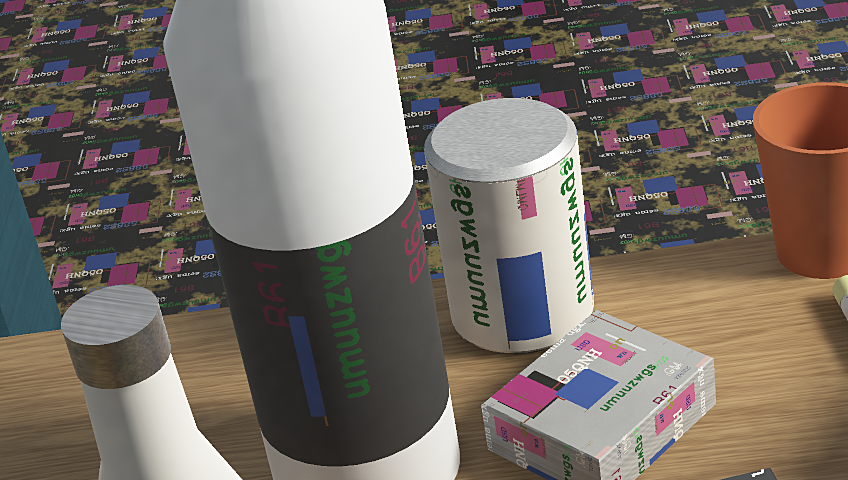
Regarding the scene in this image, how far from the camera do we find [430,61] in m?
2.673

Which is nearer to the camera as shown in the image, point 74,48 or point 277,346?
point 277,346

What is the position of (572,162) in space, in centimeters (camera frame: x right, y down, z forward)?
(7.0, -3.7, 78.8)

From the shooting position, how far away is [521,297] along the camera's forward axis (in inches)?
31.78

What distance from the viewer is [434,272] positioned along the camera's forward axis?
7.172ft

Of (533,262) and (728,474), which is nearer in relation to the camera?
(728,474)

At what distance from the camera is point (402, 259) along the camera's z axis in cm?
68.2

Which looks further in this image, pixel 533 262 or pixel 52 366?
pixel 52 366

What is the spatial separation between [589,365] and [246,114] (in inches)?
9.12

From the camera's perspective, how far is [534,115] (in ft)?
2.646

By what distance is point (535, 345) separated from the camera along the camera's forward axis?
2.704 ft

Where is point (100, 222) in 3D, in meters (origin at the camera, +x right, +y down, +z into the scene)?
(-0.469, -0.025, 2.405)

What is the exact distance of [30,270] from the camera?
5.696 ft

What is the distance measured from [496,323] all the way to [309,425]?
14.3 cm

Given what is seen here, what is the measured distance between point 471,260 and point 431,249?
1429 millimetres

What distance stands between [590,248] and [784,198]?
1357mm

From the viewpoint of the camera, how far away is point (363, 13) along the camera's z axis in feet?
2.067
